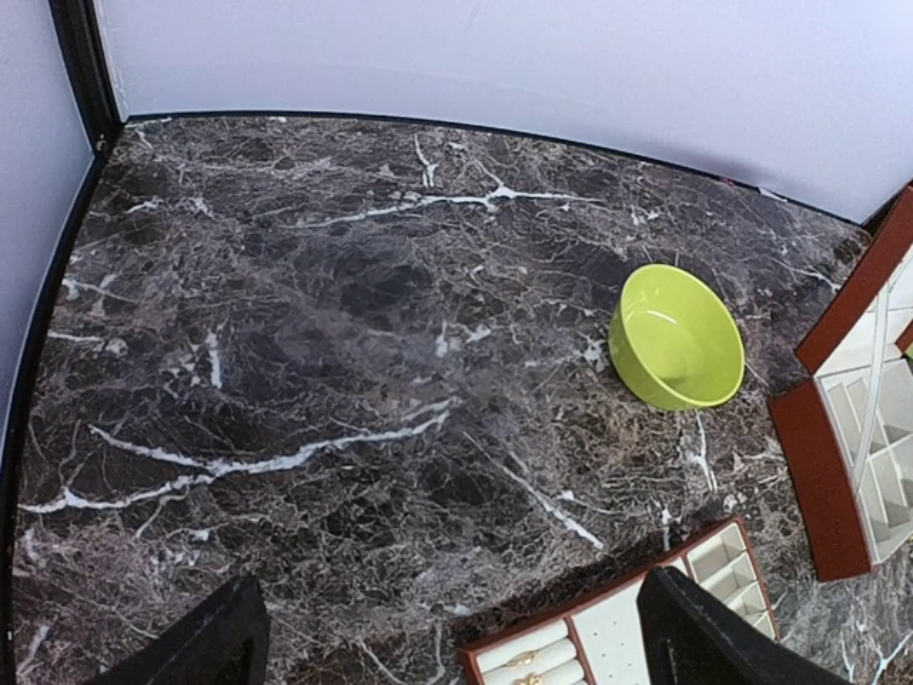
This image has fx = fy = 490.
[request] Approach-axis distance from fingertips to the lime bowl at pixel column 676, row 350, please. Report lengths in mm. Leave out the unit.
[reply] 263
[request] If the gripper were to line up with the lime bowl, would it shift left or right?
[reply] right
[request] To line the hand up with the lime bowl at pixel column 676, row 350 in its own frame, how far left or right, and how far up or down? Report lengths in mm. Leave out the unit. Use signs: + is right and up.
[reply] 180, -63
